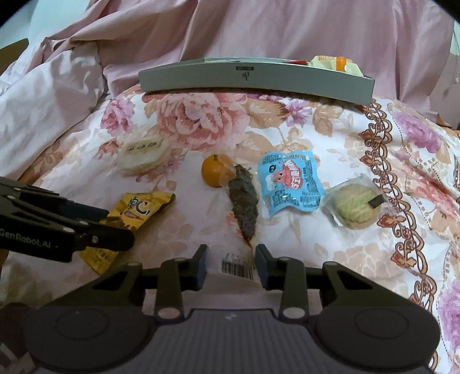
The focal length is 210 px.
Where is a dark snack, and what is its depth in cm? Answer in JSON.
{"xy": [243, 206], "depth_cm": 18.0}
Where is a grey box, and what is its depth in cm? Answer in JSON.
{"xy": [259, 79], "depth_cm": 23.4}
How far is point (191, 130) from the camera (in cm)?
28.8
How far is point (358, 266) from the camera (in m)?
0.142
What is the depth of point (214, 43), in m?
0.449
